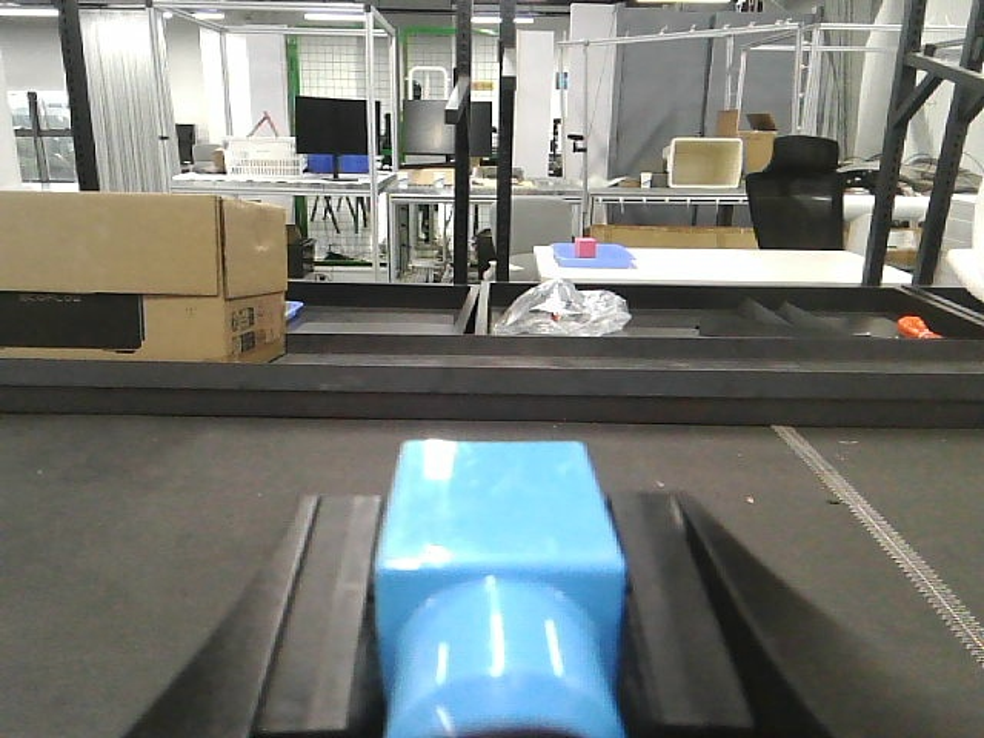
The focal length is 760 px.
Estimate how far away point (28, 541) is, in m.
0.721
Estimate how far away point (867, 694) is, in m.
0.072
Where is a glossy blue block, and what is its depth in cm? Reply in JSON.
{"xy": [500, 565], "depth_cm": 8.5}
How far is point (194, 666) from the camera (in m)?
0.080
